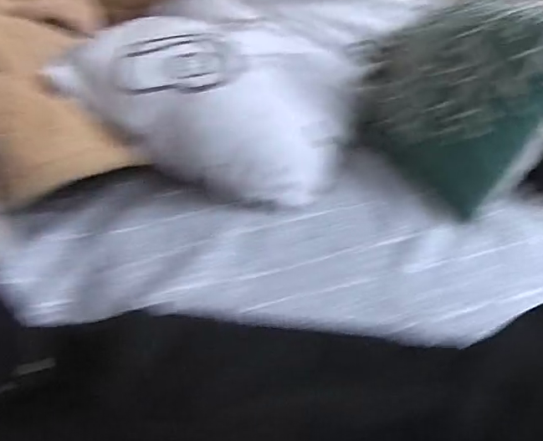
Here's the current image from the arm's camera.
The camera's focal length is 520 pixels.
Give me the depth of the spot at (79, 141). (Unit: millimeters) Digits only.

565

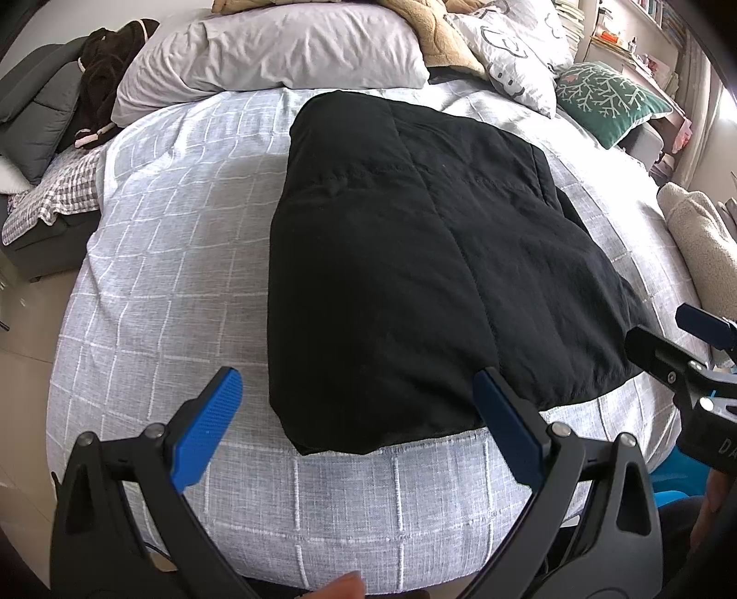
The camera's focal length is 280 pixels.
Give me the depth of the spot at (281, 223). (Unit: millimeters) Digits only.

182

